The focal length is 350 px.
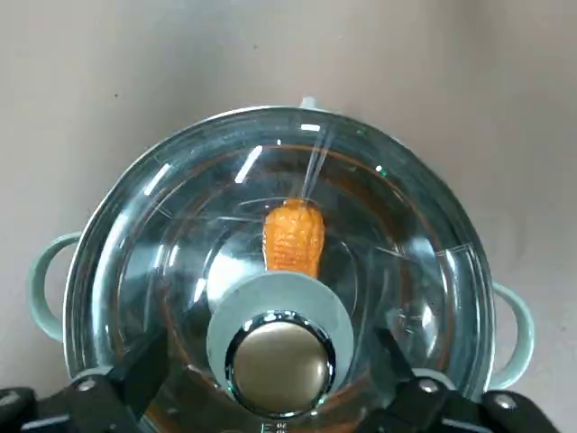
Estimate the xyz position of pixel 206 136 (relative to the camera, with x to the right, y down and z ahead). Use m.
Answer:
(-0.045, -0.046, 0.188)

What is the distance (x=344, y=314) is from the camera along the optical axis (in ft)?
0.45

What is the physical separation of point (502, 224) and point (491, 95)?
4.93 inches

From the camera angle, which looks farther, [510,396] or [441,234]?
[441,234]

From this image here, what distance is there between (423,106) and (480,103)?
5.7 cm

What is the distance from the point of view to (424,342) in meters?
0.19

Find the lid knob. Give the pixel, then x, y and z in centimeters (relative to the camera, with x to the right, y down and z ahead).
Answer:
[280, 354], at (-0.3, 4.5, 11.8)

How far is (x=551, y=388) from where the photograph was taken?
33.5cm

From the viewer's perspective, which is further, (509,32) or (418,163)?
(509,32)

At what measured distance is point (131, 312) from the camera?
0.20 m

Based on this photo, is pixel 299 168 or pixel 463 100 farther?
pixel 463 100

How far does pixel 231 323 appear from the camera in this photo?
12.5 cm

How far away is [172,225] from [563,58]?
39.4 cm

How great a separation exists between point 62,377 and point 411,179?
355 millimetres

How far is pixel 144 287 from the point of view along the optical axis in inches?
7.82

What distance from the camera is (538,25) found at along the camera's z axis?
1.105ft

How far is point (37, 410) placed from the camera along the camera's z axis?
9.3 centimetres

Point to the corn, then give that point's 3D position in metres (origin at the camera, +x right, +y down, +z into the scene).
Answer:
(292, 236), at (0.002, 0.009, 0.217)

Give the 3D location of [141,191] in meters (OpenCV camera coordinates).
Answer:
(-0.079, -0.016, 0.186)
